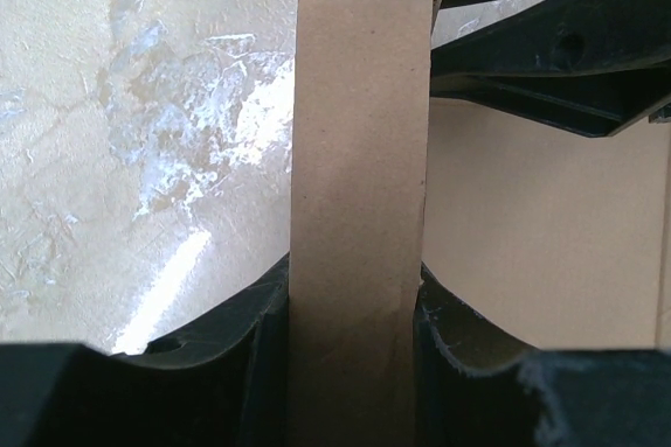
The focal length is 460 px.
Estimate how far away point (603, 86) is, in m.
0.133
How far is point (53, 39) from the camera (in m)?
0.208
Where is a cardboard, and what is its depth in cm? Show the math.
Location: (364, 32)
Edge pixels: (292, 212), (422, 219)
Size in pixels = √((422 − 292)² + (219 − 212)²) = 130 px
True size ≈ 2.8 cm
Distance from the camera = focal length × true size ÷ size in pixels = 460 × 2.8 ÷ 130 = 9.9 cm
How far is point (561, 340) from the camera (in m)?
0.230
